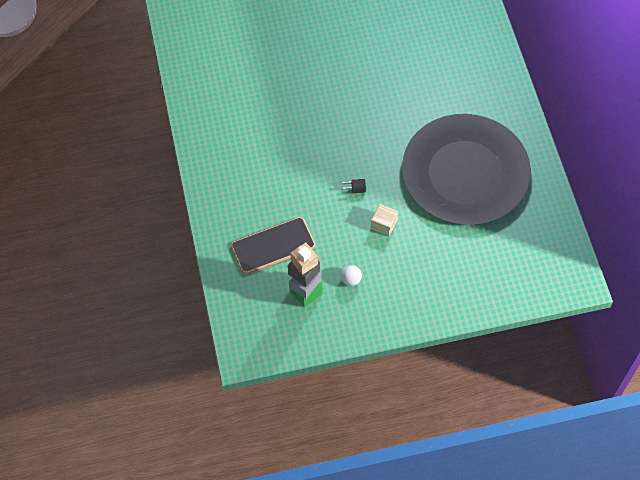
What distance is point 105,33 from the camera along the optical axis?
139.05 inches

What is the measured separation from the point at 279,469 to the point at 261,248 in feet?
2.522

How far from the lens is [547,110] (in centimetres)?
291.7

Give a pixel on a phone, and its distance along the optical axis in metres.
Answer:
(271, 245), 2.389 metres

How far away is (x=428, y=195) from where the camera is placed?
7.980ft

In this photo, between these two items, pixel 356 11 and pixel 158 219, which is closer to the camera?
pixel 356 11

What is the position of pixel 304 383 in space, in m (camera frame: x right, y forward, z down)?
(-0.039, 3.035, 0.358)

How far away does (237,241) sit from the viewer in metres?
2.394

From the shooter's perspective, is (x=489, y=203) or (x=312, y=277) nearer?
(x=312, y=277)

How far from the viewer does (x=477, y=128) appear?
2.500 m

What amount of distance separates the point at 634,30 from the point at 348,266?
695 millimetres

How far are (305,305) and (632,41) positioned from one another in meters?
0.794

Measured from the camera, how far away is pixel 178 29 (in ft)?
8.661

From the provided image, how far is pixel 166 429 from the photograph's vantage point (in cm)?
298.6

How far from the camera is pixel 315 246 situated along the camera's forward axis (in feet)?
7.862

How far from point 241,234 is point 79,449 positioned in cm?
87.5

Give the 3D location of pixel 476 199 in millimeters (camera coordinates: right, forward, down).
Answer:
(313, 2435, -81)
